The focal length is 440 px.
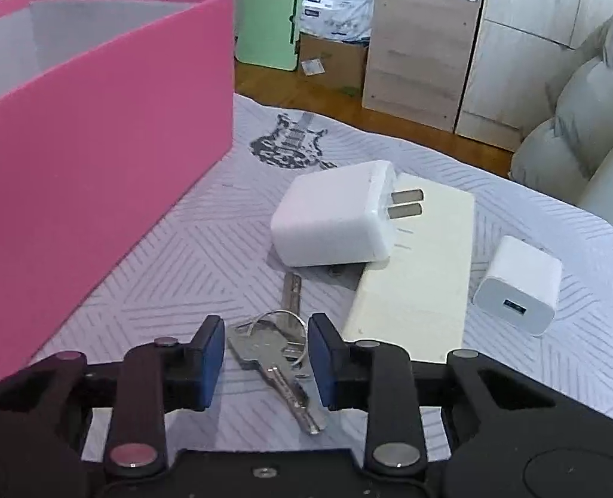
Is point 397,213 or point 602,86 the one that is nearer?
point 397,213

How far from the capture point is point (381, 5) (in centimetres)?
172.9

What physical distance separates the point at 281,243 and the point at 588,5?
187.1cm

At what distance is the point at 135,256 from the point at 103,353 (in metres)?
0.061

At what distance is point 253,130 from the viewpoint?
32.4 cm

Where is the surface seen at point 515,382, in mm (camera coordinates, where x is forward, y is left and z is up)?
(81, -43, -27)

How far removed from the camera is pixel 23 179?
0.448 feet

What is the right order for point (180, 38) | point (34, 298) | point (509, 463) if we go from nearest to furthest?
point (509, 463) → point (34, 298) → point (180, 38)

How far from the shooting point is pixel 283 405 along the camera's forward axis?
0.171 meters

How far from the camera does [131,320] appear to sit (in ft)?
0.630

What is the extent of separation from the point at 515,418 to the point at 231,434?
12.1cm

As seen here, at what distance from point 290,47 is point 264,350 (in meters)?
2.413

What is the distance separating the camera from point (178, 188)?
0.826 feet

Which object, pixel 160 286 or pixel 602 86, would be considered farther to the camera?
pixel 602 86

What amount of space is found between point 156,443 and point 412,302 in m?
0.153

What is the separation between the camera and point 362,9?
1.910 meters

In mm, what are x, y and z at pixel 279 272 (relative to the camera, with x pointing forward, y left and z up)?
(225, 14, -12)

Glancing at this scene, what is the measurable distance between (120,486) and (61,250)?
147 millimetres

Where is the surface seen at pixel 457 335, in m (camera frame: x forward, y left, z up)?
(0.185, -0.066, -0.038)

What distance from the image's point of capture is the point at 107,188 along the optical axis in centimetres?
18.7

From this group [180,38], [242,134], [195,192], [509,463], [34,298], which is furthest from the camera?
[242,134]

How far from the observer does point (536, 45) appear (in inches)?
60.50
